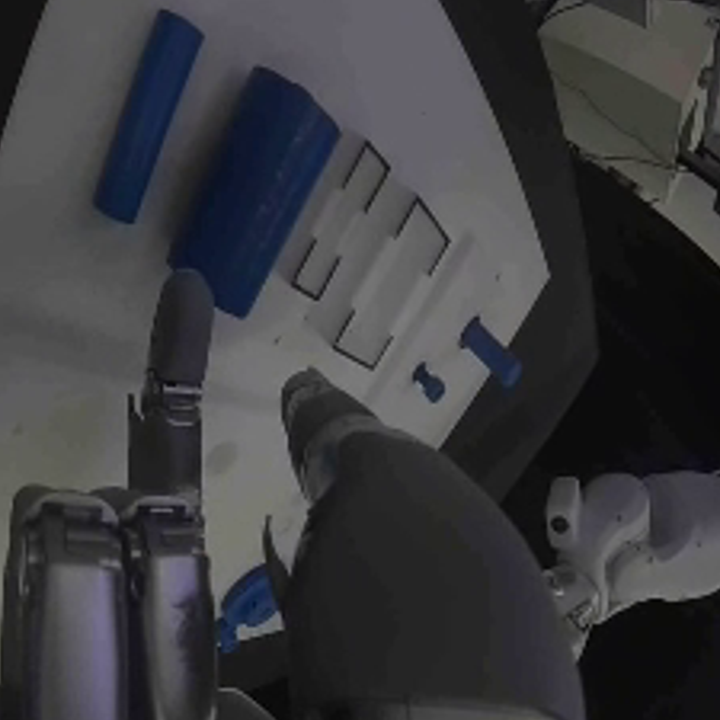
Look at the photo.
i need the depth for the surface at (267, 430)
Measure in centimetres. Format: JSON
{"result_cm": 20.9}
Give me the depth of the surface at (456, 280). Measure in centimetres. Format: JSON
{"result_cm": 27.0}
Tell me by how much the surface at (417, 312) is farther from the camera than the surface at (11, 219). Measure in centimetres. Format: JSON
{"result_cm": 17.1}
